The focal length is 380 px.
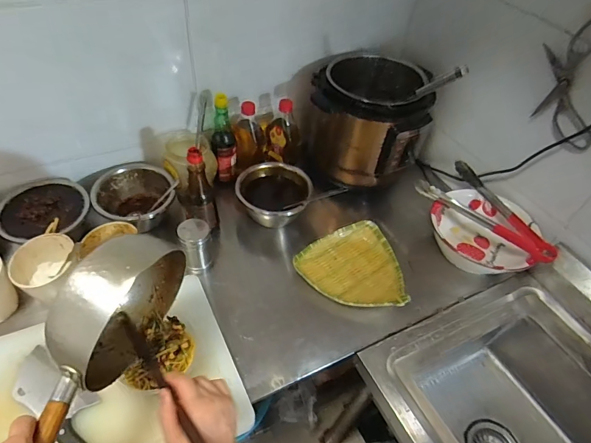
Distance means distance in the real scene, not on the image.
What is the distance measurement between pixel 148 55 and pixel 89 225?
36.8 centimetres

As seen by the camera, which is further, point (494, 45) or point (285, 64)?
point (285, 64)

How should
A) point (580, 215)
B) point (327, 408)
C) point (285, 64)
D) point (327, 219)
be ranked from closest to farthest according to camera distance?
1. point (580, 215)
2. point (285, 64)
3. point (327, 219)
4. point (327, 408)

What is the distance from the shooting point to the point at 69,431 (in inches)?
20.44

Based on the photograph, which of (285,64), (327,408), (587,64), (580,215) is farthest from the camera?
(327,408)

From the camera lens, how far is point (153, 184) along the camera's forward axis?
87.8 centimetres

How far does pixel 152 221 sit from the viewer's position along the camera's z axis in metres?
0.824

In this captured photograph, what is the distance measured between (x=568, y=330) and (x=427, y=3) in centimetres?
76.1

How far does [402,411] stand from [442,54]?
0.775 m

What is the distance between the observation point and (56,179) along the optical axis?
0.807 meters

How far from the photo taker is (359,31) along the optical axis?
0.923 metres

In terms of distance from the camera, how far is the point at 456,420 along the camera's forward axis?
793mm

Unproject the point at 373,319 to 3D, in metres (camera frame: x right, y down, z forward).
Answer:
(0.150, 0.193, 0.734)

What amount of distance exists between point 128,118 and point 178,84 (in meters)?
0.134

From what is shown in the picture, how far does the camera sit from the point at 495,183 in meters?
0.953

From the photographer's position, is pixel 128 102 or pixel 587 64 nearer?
pixel 587 64

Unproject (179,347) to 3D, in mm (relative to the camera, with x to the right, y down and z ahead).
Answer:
(-179, 195, 561)

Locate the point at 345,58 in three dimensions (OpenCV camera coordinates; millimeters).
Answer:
(111, -367, 890)

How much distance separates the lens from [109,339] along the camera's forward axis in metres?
0.523

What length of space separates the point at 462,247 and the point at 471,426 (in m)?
0.379

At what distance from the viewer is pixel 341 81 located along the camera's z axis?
0.876 metres

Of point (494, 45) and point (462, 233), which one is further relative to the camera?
point (462, 233)

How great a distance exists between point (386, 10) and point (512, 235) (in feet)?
1.943
